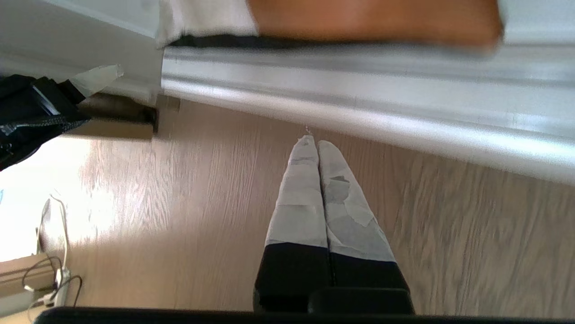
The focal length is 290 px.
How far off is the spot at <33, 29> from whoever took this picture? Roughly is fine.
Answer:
0.43 m
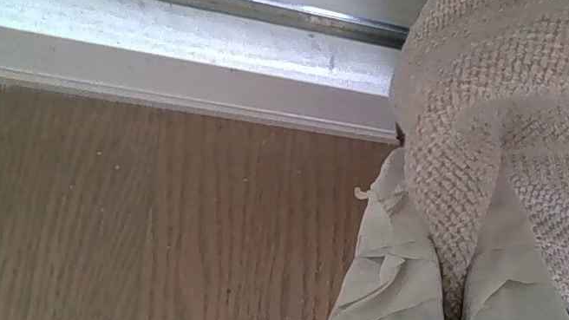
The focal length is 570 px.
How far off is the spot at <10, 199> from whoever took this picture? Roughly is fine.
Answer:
0.28 m
